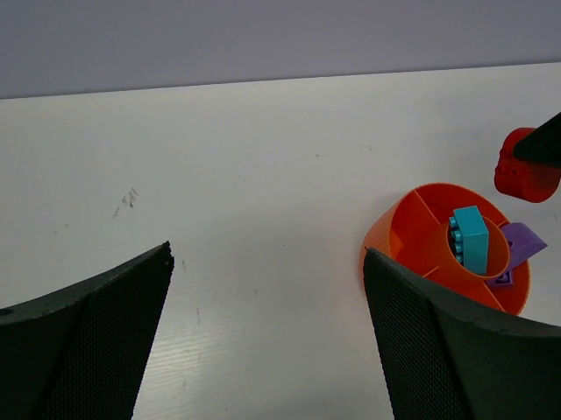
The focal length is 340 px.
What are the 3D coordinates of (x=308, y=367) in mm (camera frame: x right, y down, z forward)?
(30, 157, 346)

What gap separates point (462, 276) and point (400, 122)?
0.29 metres

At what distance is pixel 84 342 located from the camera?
3.33 inches

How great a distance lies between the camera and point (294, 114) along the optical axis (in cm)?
49.3

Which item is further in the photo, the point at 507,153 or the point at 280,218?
the point at 280,218

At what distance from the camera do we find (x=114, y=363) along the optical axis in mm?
100

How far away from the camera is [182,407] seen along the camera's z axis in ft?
1.04

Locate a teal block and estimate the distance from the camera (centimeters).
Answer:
[473,238], 27.6 centimeters

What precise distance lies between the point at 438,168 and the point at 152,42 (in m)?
0.42

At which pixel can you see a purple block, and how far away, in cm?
(524, 241), 31.5 cm

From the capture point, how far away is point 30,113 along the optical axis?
43.3cm

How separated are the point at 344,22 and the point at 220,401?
47.9cm

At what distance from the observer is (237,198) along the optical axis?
42.0 cm

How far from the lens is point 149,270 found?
125 millimetres

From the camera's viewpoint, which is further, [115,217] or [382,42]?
[382,42]

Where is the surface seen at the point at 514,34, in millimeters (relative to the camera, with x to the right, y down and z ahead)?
(386, -293, 558)

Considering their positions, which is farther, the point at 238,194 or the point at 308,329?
the point at 238,194

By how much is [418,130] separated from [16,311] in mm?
532

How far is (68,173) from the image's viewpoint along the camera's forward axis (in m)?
0.40
